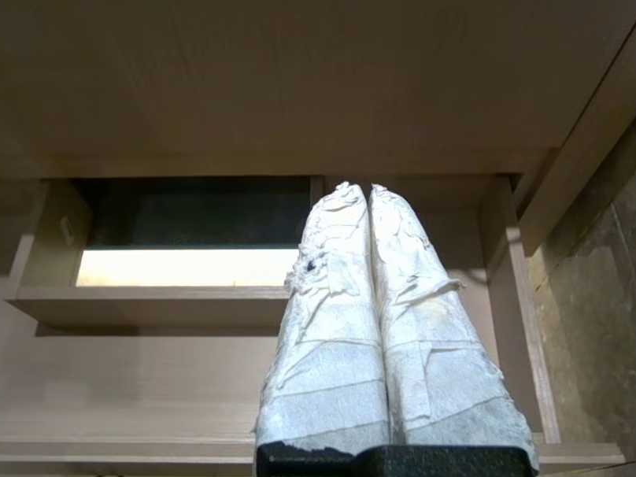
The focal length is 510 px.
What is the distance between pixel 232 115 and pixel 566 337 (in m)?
0.608

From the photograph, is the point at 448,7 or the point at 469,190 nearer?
the point at 448,7

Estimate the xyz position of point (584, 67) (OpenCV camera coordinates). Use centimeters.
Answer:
(27.0, -17.4, 50.6)

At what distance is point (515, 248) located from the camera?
68.4cm

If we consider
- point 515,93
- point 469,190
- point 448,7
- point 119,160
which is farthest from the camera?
point 469,190

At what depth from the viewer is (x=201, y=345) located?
0.755m

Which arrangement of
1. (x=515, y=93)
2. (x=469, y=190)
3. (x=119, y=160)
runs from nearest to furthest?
(x=515, y=93)
(x=119, y=160)
(x=469, y=190)

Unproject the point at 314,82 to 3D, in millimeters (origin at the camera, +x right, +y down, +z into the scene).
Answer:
(-4, -162, 524)

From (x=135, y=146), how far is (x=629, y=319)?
2.122 ft

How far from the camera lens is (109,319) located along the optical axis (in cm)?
74.0

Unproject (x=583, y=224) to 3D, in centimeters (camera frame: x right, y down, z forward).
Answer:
(38.2, -2.0, 72.2)

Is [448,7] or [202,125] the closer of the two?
[448,7]

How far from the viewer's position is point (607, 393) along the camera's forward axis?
2.234 feet

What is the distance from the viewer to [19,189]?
778mm

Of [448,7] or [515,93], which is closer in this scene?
[448,7]

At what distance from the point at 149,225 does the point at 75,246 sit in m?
0.127

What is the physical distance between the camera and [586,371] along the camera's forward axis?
2.390ft

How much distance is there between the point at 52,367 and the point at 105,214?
287 millimetres

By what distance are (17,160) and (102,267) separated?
0.856 feet

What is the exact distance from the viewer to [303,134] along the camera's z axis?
599 millimetres

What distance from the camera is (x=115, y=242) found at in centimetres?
88.3

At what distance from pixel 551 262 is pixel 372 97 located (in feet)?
1.548

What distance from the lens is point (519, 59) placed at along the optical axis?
1.627 ft
